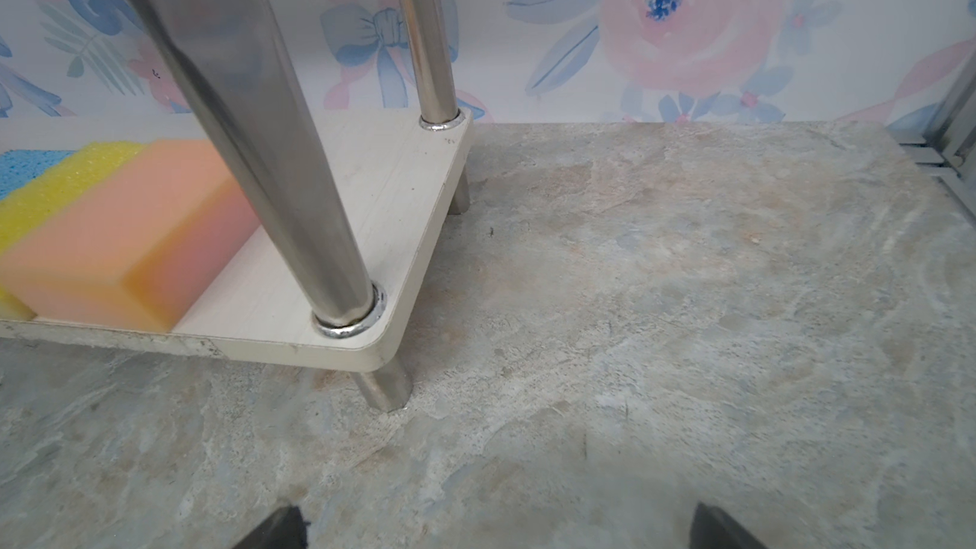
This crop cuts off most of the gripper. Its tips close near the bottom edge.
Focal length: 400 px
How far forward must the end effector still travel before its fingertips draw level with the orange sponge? 86 millimetres.
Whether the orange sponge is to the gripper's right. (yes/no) No.
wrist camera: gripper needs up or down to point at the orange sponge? Up.
